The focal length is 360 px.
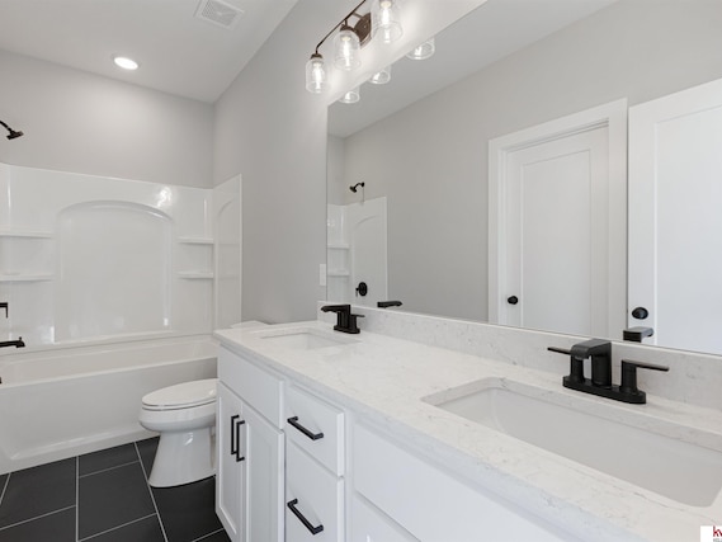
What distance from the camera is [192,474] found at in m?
2.01

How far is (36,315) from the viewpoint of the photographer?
9.17 feet

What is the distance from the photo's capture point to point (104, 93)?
3.11 meters

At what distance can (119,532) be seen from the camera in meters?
1.59

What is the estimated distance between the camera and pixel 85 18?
237 cm

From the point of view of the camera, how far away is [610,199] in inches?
36.7

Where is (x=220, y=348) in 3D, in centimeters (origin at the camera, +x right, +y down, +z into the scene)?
(-66, 36, 166)

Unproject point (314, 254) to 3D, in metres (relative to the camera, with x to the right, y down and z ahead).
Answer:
(-0.28, -0.10, 2.10)

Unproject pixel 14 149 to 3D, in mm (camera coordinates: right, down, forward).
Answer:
(-2703, -950, 2747)

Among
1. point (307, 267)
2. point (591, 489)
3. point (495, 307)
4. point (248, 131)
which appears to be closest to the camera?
point (591, 489)

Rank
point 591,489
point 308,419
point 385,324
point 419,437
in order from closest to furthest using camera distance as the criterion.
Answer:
point 591,489 → point 419,437 → point 308,419 → point 385,324

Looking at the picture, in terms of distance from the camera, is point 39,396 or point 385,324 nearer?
point 385,324

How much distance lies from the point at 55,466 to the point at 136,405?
507 mm

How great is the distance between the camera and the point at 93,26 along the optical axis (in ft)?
8.01

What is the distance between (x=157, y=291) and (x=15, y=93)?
1.86 metres

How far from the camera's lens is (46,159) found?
2.88 m

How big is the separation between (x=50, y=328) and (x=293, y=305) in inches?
85.7

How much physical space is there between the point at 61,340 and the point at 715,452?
12.5 feet

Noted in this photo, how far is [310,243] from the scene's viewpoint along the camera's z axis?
2.14 meters

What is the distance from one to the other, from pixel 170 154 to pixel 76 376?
85.0 inches

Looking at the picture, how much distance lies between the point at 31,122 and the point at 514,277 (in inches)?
147

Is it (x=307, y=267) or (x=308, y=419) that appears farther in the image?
(x=307, y=267)

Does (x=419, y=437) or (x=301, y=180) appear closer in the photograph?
(x=419, y=437)
